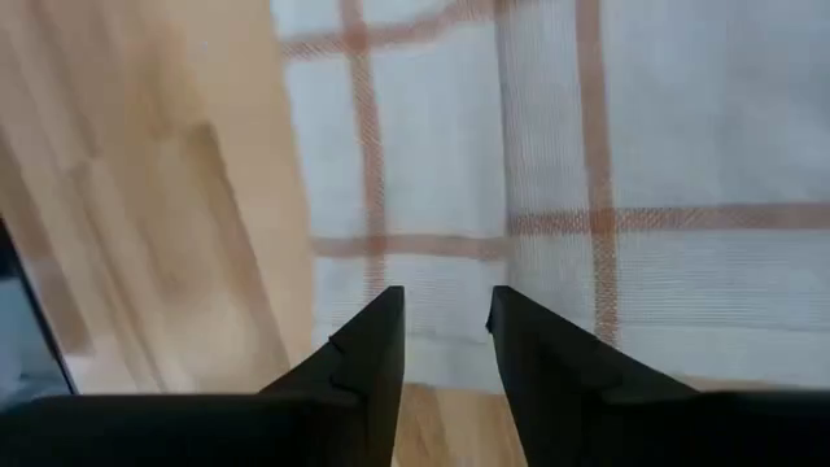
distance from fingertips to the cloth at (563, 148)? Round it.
around 0.06 m
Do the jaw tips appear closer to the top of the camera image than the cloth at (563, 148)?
no
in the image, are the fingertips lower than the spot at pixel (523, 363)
no
